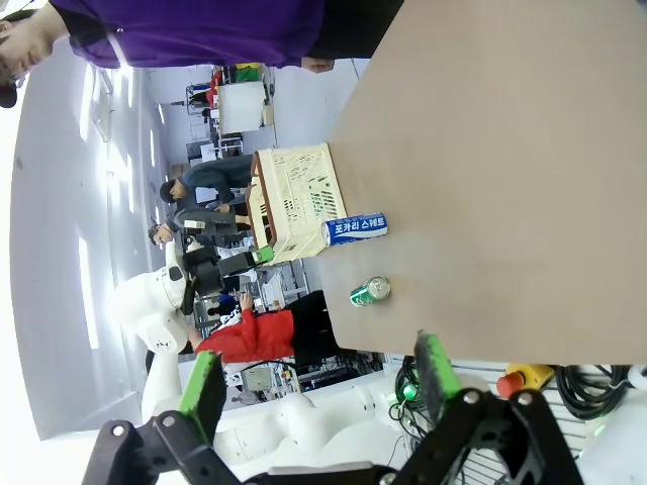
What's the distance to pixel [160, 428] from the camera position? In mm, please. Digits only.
89
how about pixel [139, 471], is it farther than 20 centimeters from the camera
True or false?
false
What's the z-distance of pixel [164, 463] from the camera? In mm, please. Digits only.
88
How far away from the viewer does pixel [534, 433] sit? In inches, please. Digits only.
3.0
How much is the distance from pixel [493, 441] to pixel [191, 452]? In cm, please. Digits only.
8.7
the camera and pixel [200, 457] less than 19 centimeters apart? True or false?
true
